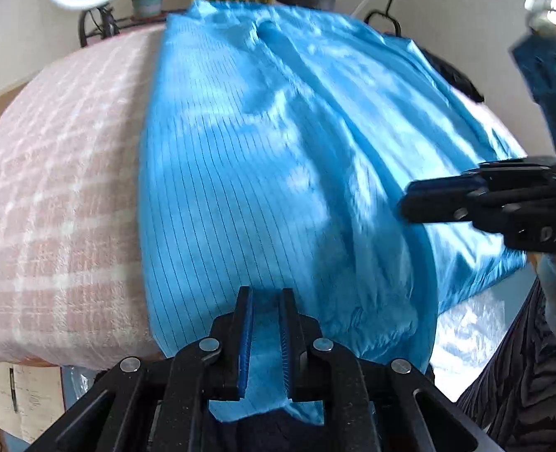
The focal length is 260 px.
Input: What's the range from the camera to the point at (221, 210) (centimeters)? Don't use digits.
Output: Fourteen centimetres
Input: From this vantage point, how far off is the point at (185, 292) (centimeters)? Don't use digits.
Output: Twelve centimetres
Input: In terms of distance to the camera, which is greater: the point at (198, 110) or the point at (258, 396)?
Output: The point at (198, 110)
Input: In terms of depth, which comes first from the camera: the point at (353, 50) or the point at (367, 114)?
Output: The point at (367, 114)
